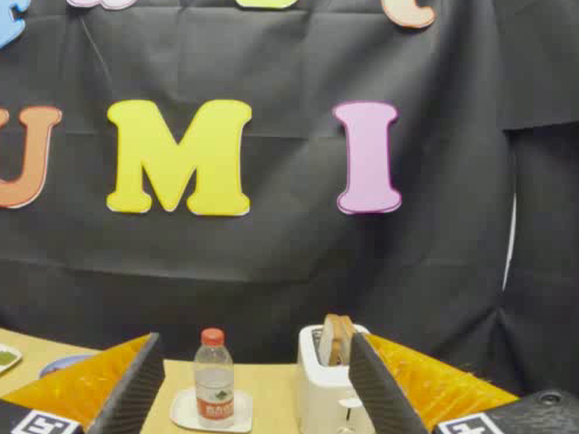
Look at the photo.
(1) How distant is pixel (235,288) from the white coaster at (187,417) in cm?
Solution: approximately 39 cm
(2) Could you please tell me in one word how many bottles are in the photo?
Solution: One
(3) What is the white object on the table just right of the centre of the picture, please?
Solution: It is a white toaster with bread in its slot.
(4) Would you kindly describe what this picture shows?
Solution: A gripper with orange fingers faces a table holding a bottle on a small white dish and a toaster with bread, in front of a black curtain decorated with colourful letters.
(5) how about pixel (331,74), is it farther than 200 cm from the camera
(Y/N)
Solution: N
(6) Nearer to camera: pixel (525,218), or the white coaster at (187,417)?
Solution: the white coaster at (187,417)
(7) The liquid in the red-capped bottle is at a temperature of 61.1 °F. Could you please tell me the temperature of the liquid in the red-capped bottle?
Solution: 61.1 °F
